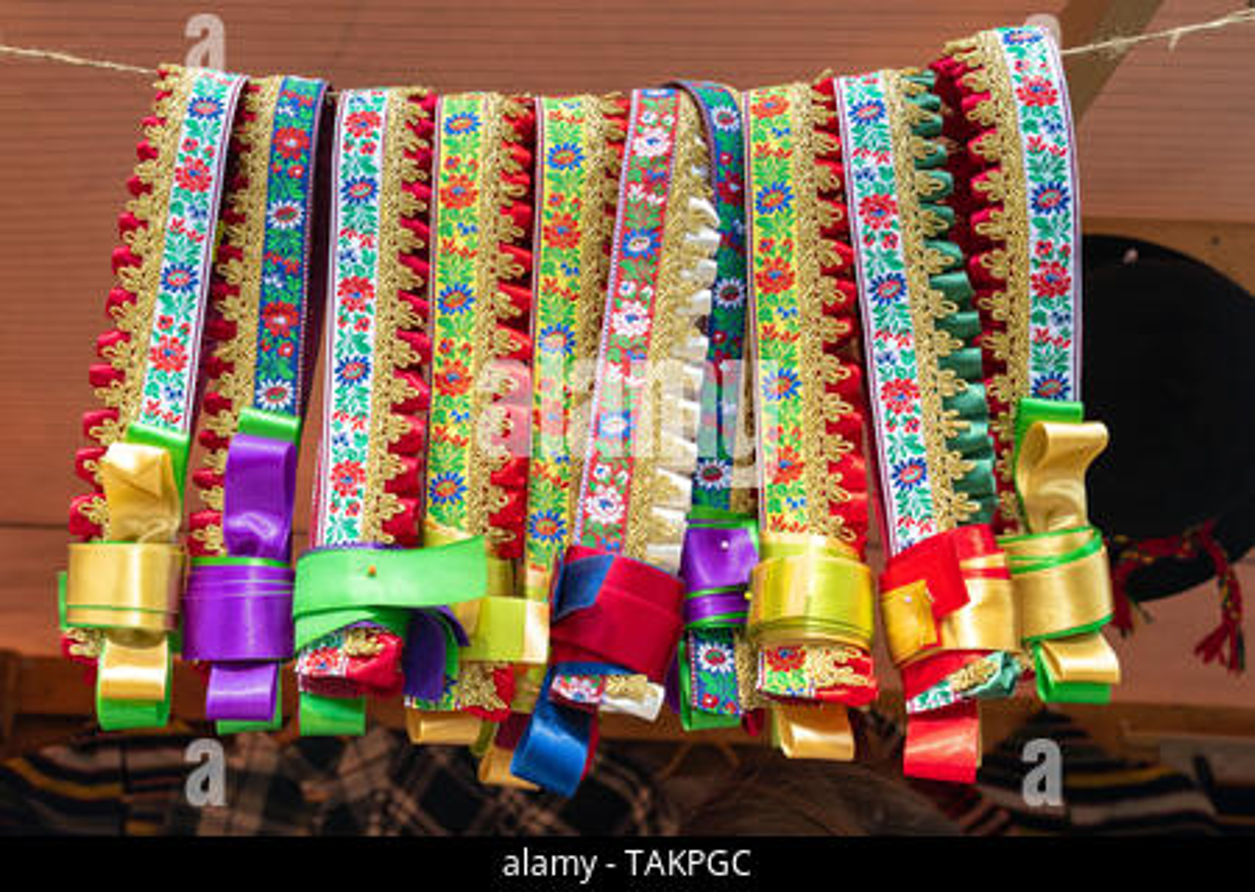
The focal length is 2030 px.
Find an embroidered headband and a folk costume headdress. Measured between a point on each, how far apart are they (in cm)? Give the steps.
Embroidered headband: pixel (634, 452), depth ≈ 85.9 cm
Folk costume headdress: pixel (924, 427), depth ≈ 86.4 cm
Offset across the image ≈ 12.4 cm
Depth offset = 86.4 - 85.9 = 0.5 cm
Straight-line distance = sqrt(offset across the image^2 + depth offset^2) = sqrt(12.4^2 + 0.5^2) = 12.4 cm
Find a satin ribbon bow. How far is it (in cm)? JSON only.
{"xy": [249, 578], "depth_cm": 84.9}
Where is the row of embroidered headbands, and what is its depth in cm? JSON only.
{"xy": [598, 413], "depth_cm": 86.4}
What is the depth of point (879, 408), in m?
0.870
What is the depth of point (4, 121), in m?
1.097
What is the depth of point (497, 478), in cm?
86.7
